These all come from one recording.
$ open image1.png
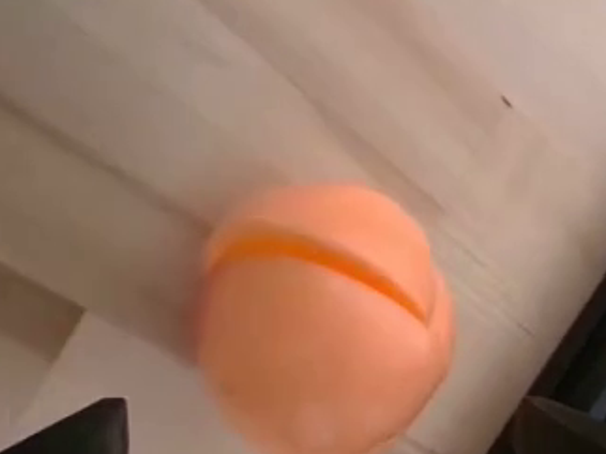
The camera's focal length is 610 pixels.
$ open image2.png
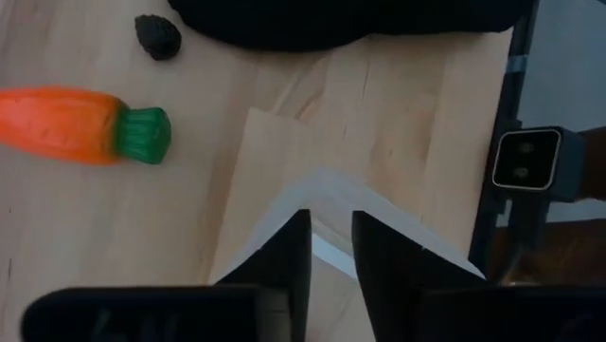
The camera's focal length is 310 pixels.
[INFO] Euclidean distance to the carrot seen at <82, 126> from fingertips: 0.129 m
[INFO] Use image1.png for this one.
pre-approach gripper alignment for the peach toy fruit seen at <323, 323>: left: 0.003 m and up: 0.021 m
